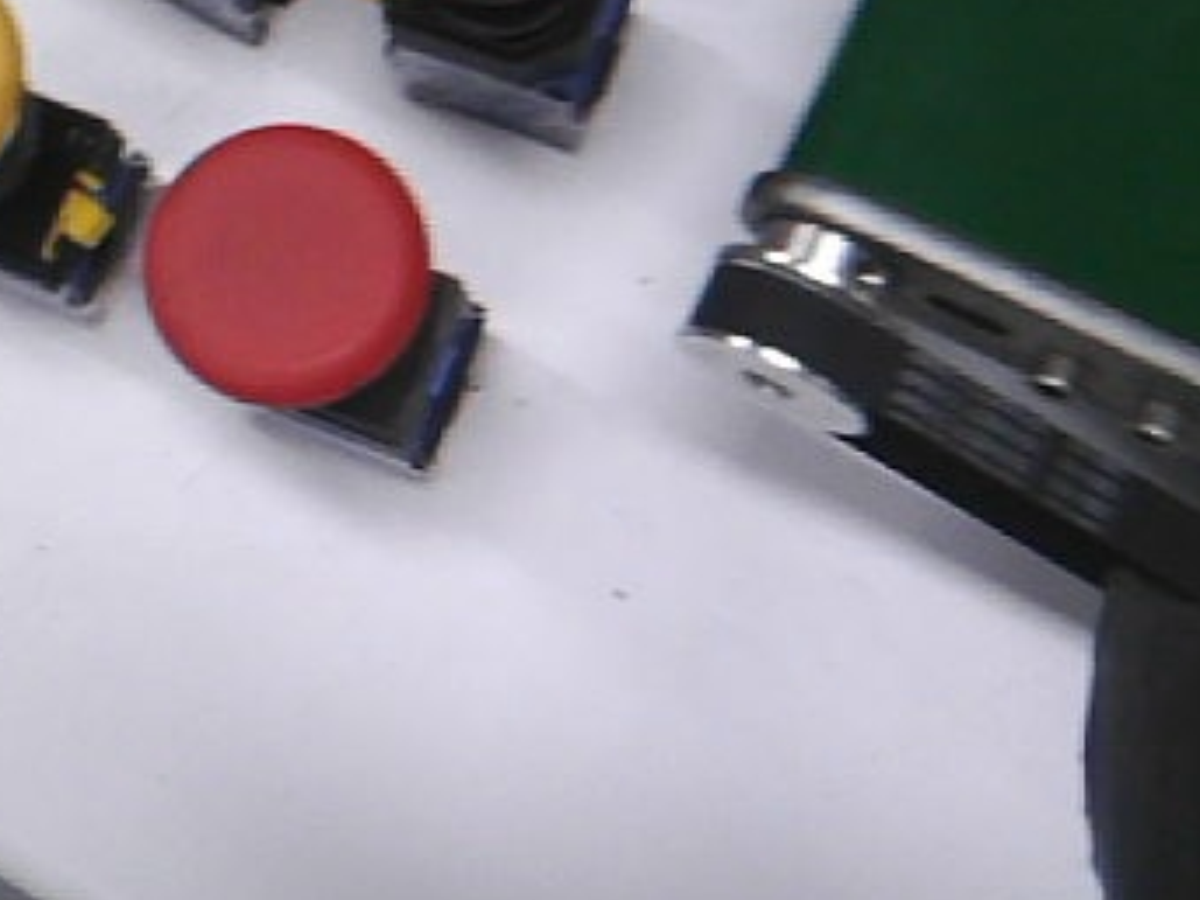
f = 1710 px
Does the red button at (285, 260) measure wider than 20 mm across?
yes
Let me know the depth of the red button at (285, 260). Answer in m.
0.224 m
